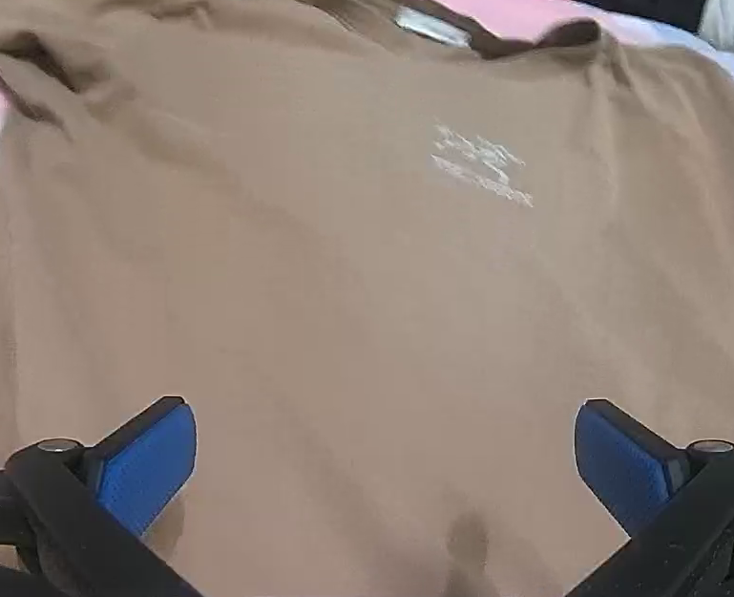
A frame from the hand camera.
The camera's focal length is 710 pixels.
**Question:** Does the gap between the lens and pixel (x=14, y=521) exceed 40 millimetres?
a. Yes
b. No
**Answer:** a

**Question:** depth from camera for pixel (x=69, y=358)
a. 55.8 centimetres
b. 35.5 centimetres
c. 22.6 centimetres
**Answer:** c

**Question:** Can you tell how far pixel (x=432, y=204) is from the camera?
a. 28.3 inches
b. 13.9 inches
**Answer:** b

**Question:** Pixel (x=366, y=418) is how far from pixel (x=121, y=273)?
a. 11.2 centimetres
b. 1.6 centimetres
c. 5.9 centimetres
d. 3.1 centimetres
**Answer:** a

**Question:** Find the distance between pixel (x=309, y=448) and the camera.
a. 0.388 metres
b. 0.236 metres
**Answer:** b

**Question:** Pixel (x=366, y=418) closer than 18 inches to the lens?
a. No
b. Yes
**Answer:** b

